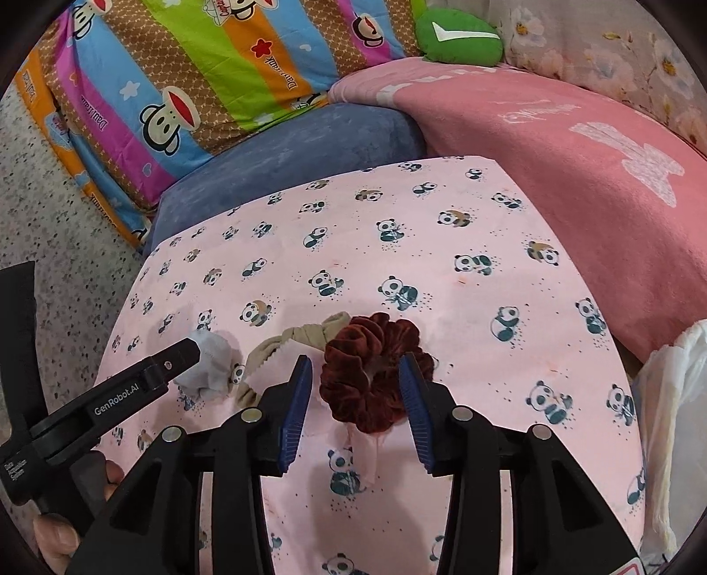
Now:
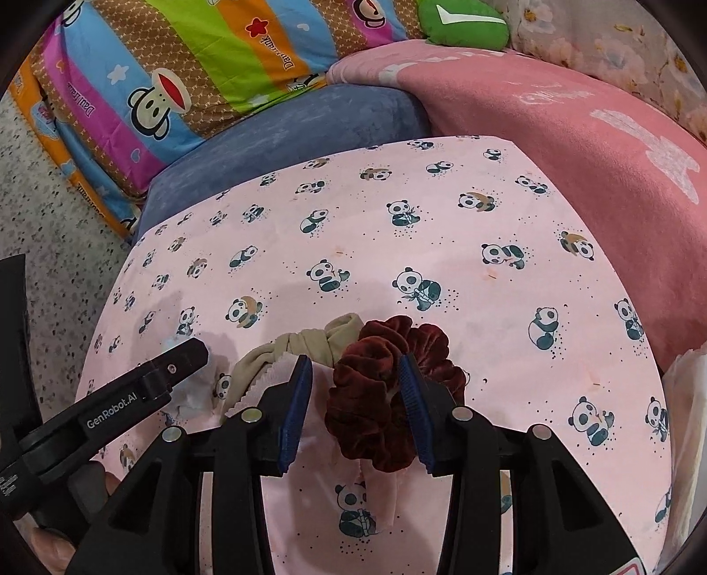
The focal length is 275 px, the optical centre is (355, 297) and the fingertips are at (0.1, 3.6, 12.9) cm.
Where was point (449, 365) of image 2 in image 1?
[419, 351]
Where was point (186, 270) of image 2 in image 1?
[202, 278]
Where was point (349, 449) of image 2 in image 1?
[336, 410]
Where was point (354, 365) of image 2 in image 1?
[336, 346]
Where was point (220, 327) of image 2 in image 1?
[235, 326]
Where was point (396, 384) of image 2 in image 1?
[372, 363]
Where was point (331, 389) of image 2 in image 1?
[323, 366]
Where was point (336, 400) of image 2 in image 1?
[326, 372]
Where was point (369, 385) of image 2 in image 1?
[348, 360]
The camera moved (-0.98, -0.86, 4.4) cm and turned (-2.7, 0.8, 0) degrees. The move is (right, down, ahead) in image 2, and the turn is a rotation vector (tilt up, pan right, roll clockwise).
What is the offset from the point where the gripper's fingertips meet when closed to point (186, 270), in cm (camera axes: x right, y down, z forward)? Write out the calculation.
Same point in image 1: (202, 278)
Lens distortion: too large to triangulate
Depth ≈ 28.1 cm
Right of the camera ≈ -20.0 cm
Down from the camera ≈ -3.3 cm
From the fingertips = (right, down, depth) - fingertips = (-20.0, -3.3, 28.1) - (0.1, 3.6, 12.9) = (-20.1, -6.9, 15.2) cm
If I closed now, would that point be between the fingertips? no
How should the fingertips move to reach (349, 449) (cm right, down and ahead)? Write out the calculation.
Same point in image 1: (336, 410)
Lens distortion: too large to triangulate
Depth ≈ 11.0 cm
Right of the camera ≈ -0.2 cm
Down from the camera ≈ 6.8 cm
From the fingertips = (right, down, depth) - fingertips = (-0.2, 6.8, 11.0) - (0.1, 3.6, 12.9) = (-0.3, 3.2, -1.9) cm
If I closed now, would that point be between the fingertips? no
